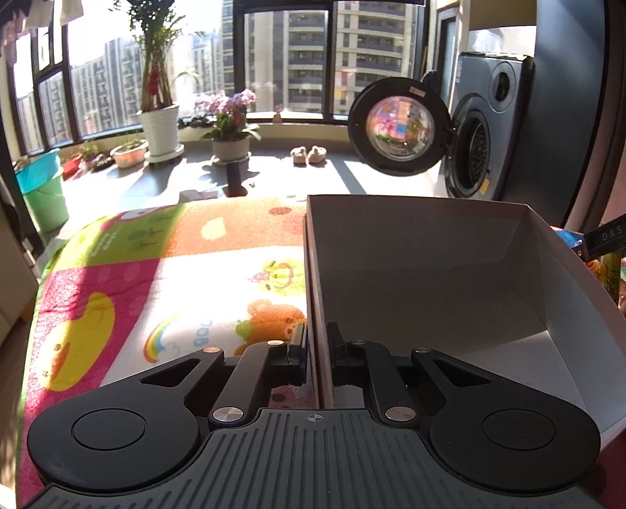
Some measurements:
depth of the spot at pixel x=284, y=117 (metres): 2.07
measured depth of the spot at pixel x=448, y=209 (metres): 0.20
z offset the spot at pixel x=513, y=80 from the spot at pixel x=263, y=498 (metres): 0.58
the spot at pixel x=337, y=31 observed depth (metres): 1.65
